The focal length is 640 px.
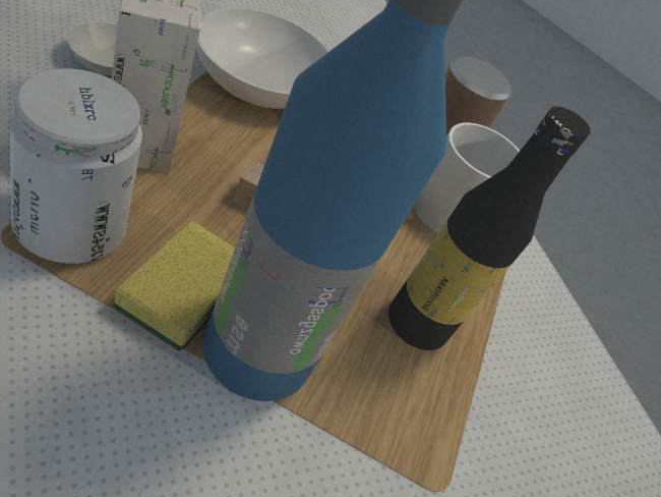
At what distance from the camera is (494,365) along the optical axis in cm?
57.3

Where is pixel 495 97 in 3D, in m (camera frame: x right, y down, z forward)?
(0.175, -0.159, 0.674)

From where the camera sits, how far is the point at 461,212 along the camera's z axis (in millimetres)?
472

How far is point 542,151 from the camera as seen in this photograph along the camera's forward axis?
0.420 m

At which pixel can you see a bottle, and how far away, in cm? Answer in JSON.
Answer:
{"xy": [483, 236], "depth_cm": 45.8}

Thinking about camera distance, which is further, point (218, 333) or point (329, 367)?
point (329, 367)

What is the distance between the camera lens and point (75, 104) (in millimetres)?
426

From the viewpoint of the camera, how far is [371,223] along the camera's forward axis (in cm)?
33.8

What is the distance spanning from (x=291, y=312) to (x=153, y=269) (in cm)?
14.5

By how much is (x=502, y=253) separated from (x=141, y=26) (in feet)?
1.036

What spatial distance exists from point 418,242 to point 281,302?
286 millimetres

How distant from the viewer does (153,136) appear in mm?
557

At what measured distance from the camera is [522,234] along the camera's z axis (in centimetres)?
45.8

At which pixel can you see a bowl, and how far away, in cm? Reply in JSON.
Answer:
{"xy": [256, 53], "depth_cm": 75.9}

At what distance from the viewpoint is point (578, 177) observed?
2743mm

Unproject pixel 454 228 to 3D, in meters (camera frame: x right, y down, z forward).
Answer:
(0.093, -0.015, 0.479)

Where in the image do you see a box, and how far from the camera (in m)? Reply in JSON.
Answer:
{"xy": [158, 46], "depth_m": 0.492}

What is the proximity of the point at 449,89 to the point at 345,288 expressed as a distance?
14.98 inches

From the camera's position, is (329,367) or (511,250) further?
(329,367)
